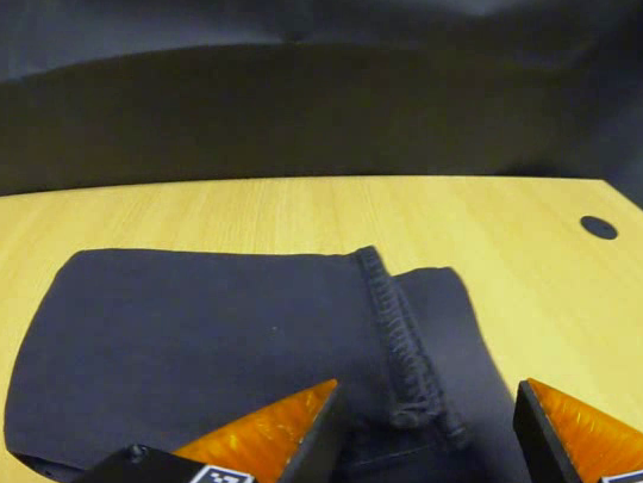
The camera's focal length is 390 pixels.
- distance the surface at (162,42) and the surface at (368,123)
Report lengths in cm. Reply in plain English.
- The surface at (162,42) and the surface at (368,123) sit about 24.7 centimeters from each other.
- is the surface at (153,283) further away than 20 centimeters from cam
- yes
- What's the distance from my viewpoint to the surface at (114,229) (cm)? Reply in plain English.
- The camera's distance to the surface at (114,229) comes out to 38.6 centimeters.
